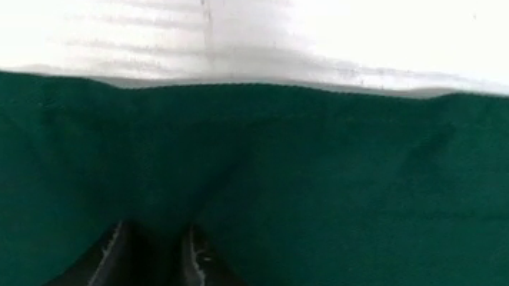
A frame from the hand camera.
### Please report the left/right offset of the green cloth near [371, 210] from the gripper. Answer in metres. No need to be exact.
About 0.06 metres right, I think.

